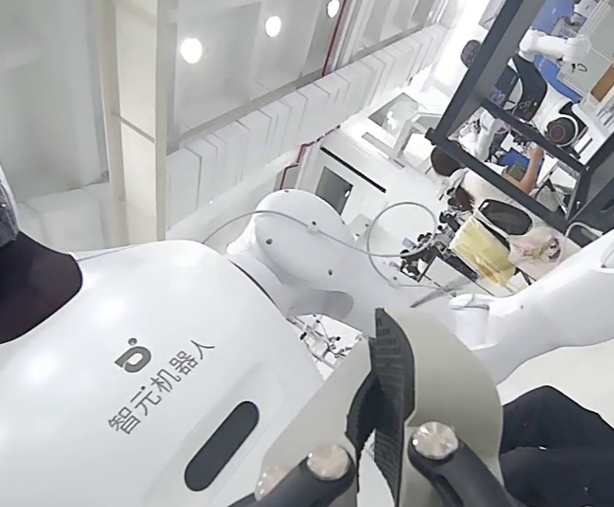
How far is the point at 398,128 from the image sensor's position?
5.22 m

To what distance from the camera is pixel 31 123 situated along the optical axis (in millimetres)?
2858

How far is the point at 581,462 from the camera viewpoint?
832 mm

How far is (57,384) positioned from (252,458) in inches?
4.94

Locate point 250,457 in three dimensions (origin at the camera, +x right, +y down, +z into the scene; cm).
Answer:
(-4.1, 14.0, 30.2)

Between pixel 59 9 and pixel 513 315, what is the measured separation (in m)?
2.93

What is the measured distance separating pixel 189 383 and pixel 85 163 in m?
3.40

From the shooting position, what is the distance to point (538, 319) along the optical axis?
41.2 cm

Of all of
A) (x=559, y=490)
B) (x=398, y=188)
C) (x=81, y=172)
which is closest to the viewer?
(x=559, y=490)

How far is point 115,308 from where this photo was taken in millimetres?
323

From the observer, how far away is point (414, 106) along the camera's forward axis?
5.29 meters

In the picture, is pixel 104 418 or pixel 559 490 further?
pixel 559 490

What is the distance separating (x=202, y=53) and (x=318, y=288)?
11.080 feet

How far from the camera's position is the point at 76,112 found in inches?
119.89

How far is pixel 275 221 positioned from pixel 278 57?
405.4 cm

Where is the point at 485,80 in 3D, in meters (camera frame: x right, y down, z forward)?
(0.323, -0.320, 0.815)

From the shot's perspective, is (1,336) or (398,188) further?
(398,188)

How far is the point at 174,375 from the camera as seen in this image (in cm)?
29.3

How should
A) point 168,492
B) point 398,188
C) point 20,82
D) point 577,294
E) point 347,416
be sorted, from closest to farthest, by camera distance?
point 347,416, point 168,492, point 577,294, point 20,82, point 398,188

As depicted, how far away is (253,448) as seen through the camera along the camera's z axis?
305mm

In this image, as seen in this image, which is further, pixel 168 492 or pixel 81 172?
pixel 81 172

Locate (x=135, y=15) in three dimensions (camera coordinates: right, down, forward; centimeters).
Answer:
(-91.3, -125.6, 265.9)

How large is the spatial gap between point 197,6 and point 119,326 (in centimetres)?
334.8
